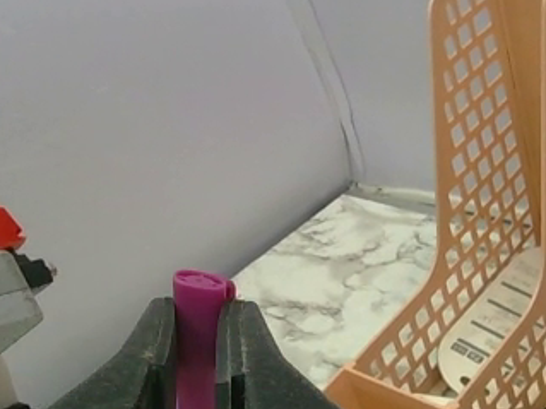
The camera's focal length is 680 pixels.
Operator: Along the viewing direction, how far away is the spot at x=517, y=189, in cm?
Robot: Its depth is about 58.3 cm.
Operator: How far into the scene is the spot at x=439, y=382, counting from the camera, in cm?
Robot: 51.8 cm.
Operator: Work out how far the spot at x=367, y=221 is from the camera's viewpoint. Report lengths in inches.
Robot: It's 30.6 in away.
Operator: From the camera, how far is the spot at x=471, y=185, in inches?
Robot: It's roughly 21.4 in from the lens.
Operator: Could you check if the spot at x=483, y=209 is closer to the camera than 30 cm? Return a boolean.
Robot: false
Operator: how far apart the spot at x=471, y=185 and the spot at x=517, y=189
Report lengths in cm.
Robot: I get 6.3 cm.
